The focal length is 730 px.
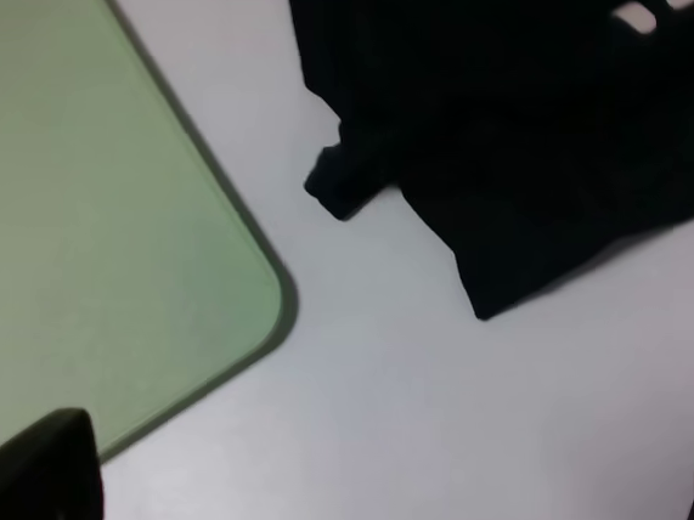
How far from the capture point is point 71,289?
44.8 cm

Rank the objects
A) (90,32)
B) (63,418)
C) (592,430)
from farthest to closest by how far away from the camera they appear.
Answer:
(90,32), (592,430), (63,418)

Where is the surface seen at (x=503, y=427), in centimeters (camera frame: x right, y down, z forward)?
(8.4, 9.0, 39.4)

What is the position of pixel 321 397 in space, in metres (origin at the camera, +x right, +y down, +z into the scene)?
(-0.014, 0.077, 0.412)

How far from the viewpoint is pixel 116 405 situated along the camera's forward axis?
0.426m

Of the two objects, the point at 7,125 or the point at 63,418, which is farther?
the point at 7,125

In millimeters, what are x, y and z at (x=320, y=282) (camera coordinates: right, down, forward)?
(-16, 13, 429)

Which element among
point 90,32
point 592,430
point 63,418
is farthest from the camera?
point 90,32

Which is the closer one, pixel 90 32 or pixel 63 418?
pixel 63 418

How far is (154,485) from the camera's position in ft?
1.358

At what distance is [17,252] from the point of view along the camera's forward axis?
1.505 ft

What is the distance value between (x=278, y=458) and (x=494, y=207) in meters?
0.182

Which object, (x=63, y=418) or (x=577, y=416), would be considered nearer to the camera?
(x=63, y=418)

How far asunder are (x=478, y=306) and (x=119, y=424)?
0.699 ft

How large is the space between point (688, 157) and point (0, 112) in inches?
16.51

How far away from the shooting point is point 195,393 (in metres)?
0.420

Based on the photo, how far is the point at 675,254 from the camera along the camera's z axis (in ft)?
1.328

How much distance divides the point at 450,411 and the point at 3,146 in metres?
0.325

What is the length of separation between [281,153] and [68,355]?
0.566ft

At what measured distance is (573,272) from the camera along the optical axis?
1.345 feet

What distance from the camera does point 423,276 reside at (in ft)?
1.383

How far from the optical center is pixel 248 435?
1.355ft

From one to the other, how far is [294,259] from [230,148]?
8.3cm
